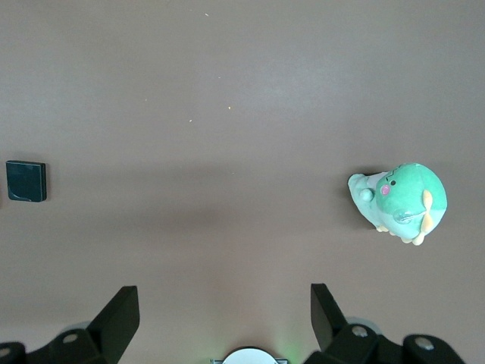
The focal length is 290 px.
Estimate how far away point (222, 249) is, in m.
0.657
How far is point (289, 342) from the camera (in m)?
0.707
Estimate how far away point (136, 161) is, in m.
0.618
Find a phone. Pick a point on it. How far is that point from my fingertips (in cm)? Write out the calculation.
Where the fingertips would meet: pixel (225, 290), depth ≈ 16.4 cm
Phone: pixel (26, 180), depth ≈ 61.0 cm
Forward = object depth − fingertip depth = 61.0 − 16.4 = 44.6 cm
Right of the fingertips ≈ -44.8 cm
Down from the fingertips ≈ -6.5 cm
Total distance = √(forward² + right² + down²) = √(44.6² + (-44.8)² + (-6.5)²) = 63.5 cm
